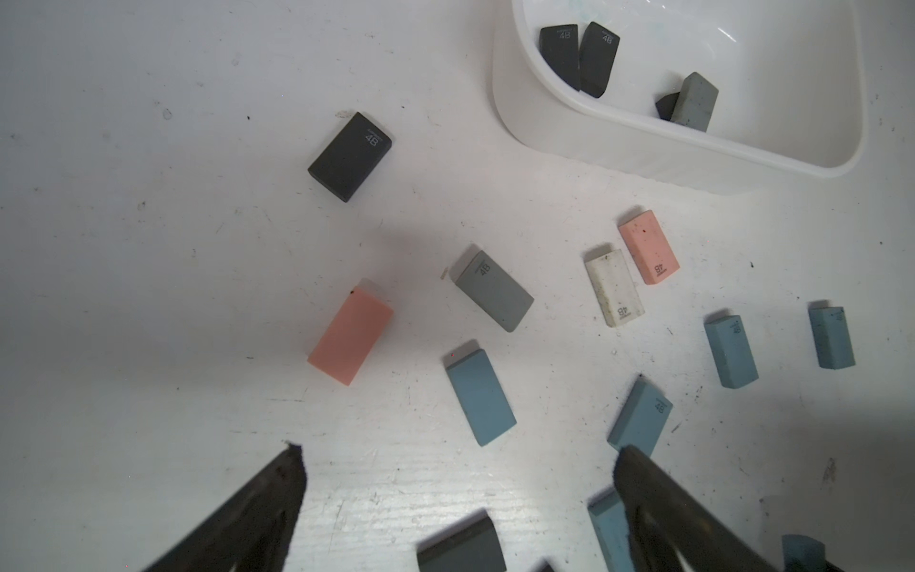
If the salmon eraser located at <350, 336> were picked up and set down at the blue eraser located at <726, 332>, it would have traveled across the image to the right.
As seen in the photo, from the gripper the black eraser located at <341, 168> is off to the left.
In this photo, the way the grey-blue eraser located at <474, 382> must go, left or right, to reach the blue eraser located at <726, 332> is right.
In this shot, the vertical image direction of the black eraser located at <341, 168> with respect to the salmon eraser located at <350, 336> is up.
